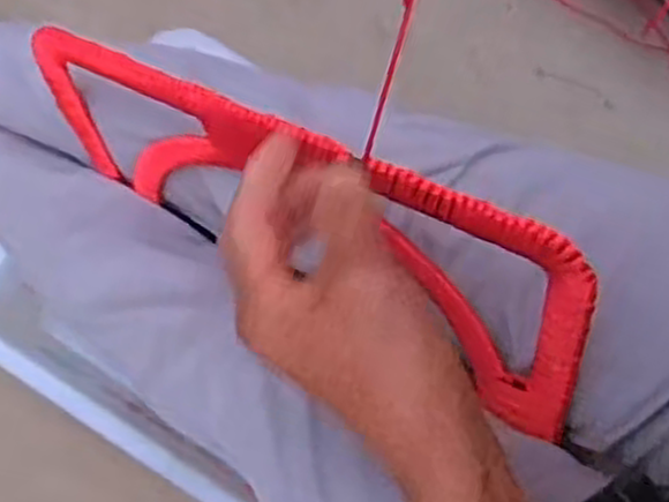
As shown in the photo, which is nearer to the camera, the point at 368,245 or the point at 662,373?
the point at 368,245

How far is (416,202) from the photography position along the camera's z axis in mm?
382

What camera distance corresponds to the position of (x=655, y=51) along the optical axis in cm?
82.4

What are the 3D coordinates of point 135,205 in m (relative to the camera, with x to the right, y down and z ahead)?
(-0.126, -0.029, 0.554)

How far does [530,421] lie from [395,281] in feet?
0.615

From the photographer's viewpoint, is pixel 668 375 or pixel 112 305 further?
pixel 112 305

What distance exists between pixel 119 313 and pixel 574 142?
487 mm

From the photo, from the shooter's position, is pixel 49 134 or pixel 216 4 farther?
pixel 216 4

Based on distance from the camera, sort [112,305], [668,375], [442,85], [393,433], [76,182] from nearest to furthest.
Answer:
[393,433]
[668,375]
[112,305]
[76,182]
[442,85]

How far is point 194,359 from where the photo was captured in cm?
47.0

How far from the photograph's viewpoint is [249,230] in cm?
33.5

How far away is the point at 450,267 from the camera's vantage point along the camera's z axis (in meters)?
0.437

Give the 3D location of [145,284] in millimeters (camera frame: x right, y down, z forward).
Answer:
(-106, 19, 495)

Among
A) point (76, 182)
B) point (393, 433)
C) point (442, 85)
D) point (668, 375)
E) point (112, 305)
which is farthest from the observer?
point (442, 85)

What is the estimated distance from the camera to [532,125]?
0.807 m

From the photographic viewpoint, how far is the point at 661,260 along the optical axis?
16.47 inches

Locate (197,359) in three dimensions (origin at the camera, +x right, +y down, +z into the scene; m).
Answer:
(-0.073, 0.058, 0.469)

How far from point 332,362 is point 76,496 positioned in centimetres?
46.7

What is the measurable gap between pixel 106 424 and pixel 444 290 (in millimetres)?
318

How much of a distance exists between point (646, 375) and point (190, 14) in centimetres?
57.8

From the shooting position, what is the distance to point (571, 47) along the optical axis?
824mm

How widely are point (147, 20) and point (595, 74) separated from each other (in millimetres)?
437

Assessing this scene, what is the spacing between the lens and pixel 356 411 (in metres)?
0.312
